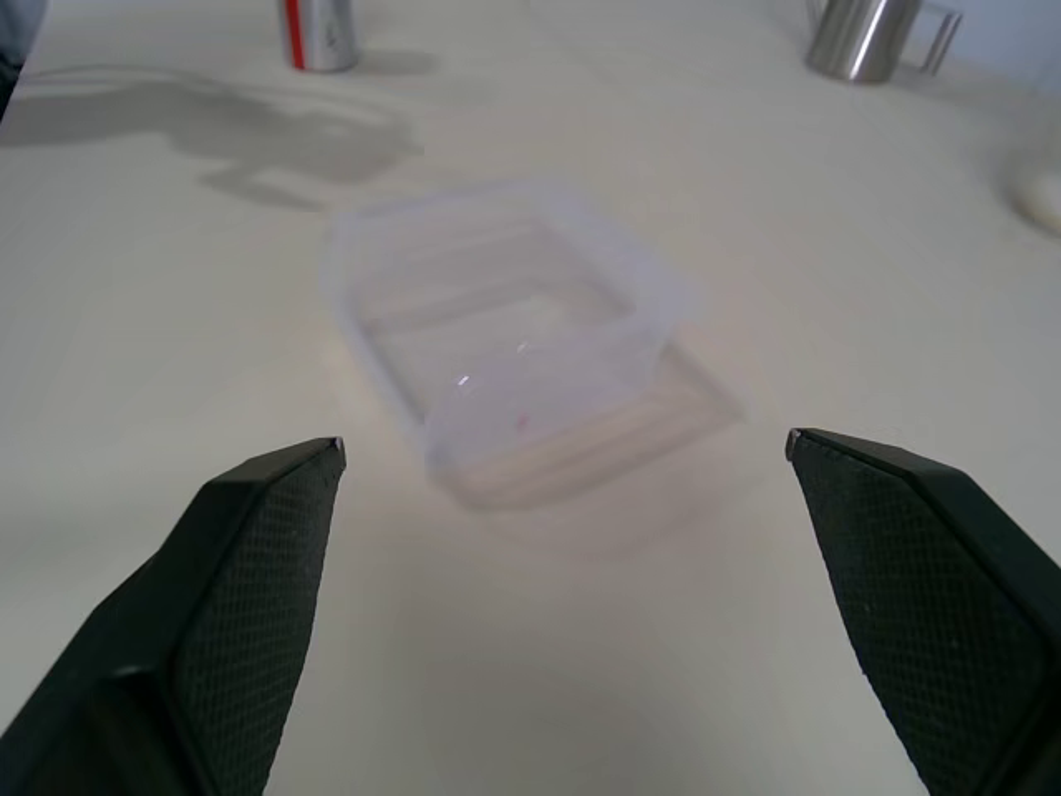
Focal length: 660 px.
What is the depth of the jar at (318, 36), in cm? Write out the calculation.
Actual span ~ 4.6 cm
Opposite edges: (285, 36), (353, 36)
Span in pixels = 353 - 285 = 68 px
Depth = focal length * actual span / span in pixels = 660 * 4.6 / 68 = 44.6 cm
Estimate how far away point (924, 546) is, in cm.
7.0
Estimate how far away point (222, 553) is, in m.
0.064
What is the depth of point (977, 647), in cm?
6.3
